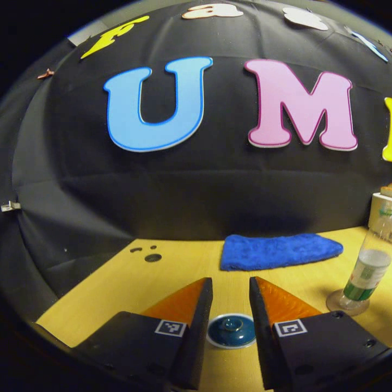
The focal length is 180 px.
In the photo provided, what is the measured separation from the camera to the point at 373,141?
0.324 meters

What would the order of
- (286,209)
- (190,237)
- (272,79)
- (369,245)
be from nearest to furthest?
(369,245), (272,79), (286,209), (190,237)

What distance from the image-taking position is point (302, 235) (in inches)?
19.89

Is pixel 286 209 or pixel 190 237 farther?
pixel 190 237

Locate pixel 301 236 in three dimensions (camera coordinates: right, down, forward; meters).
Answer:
(0.351, 0.155, 0.502)

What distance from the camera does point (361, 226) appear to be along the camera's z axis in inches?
18.62

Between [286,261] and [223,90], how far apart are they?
55.3 cm

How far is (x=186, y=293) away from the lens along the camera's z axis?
0.393 feet

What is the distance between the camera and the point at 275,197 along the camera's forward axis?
1.589 ft

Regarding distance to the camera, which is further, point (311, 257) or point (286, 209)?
point (286, 209)

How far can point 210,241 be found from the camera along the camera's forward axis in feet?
2.089

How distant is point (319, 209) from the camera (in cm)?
47.2

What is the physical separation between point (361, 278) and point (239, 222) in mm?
416

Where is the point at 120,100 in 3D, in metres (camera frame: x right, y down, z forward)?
(-0.241, -0.315, 0.414)

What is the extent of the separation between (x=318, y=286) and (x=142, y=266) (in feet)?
1.589

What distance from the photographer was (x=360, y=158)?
0.367 metres

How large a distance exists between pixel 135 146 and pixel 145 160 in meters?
0.056
